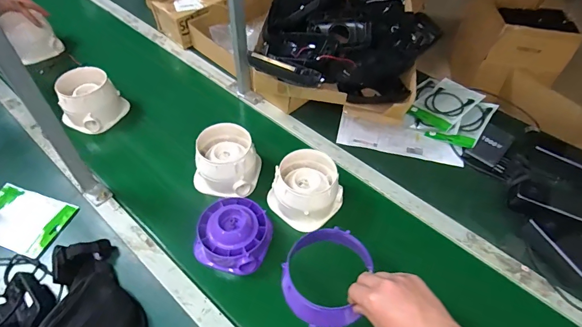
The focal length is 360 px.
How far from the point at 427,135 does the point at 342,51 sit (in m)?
0.295

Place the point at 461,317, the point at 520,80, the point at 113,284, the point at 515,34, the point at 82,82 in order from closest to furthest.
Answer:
the point at 113,284
the point at 82,82
the point at 461,317
the point at 520,80
the point at 515,34

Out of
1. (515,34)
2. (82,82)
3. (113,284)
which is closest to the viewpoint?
(113,284)

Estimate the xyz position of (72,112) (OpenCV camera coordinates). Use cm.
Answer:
(-49.4, -11.5, 81.2)

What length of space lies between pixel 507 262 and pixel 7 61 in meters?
0.894

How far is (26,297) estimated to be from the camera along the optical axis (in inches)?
22.00

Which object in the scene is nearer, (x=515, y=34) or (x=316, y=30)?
(x=316, y=30)

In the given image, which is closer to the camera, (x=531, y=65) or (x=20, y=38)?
(x=20, y=38)

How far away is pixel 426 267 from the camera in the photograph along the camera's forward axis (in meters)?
1.203

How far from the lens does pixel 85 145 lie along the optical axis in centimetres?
83.9

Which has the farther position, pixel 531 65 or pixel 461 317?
pixel 531 65

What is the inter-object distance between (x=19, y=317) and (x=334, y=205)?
55.2cm

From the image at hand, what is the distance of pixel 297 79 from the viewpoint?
30.43 inches

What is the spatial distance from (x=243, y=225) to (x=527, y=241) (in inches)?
21.43

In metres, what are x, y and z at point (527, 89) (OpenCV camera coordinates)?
(0.868, -0.270, 1.318)

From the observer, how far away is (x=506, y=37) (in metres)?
1.677

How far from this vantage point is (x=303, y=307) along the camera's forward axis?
0.464 metres

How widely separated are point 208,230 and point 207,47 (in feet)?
2.048

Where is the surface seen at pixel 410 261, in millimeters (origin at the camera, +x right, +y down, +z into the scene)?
(411, 338, 1241)

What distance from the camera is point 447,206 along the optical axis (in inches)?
29.70

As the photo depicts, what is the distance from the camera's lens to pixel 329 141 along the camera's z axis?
0.846m

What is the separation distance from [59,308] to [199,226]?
240 mm

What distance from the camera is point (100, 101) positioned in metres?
0.839
